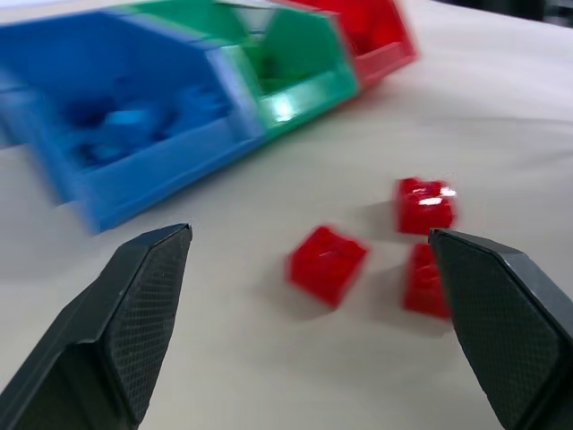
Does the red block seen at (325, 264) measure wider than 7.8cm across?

no

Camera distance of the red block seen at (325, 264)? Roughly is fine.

17cm

